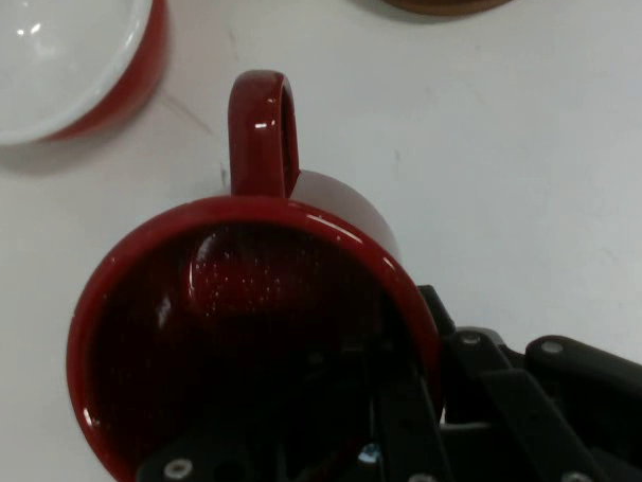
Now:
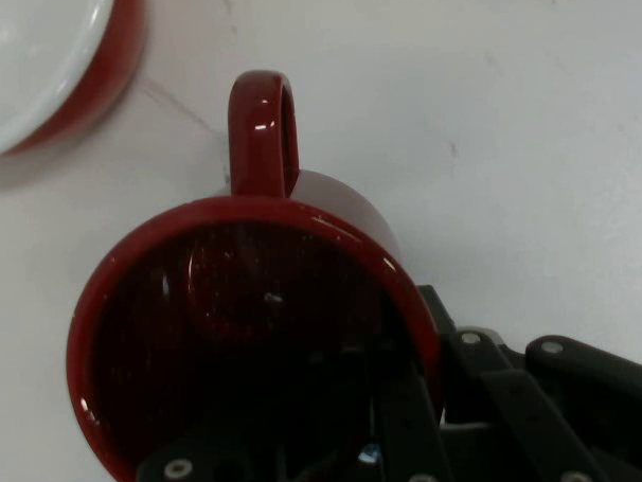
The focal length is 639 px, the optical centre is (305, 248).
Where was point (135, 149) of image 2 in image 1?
[150, 150]
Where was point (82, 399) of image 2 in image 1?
moved
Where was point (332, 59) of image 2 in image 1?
[313, 86]
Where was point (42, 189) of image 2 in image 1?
[71, 178]
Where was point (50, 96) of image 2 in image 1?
[89, 98]
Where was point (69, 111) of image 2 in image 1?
[101, 113]
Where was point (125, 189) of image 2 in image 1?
[140, 181]
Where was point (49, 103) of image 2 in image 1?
[88, 103]
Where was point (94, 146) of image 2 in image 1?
[117, 145]
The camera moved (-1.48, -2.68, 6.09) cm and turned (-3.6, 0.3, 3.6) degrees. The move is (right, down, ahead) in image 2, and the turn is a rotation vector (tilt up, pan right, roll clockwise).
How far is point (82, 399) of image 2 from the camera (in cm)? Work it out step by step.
Match in image 1: it moved, so can't triangulate
Estimated depth ≈ 16.5 cm
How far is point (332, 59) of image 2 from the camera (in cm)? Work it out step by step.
Match in image 1: (313, 86)
Lens distortion: small
Corrected for the turn = (313, 86) rotated by (3.6, -0.3, -3.6) degrees = (298, 42)
Shift in x = 298 - 332 = -34 px
Pixels from centre = 298 - 305 = -7 px
Depth = (focal length · move right - pixels from centre · move ahead) / shift = (639 · (-1.48) - (-7) · 6.09) / (-34) = (-945.72 - (-42.63)) / (-34) = -903.09 / (-34) = 26.6 cm
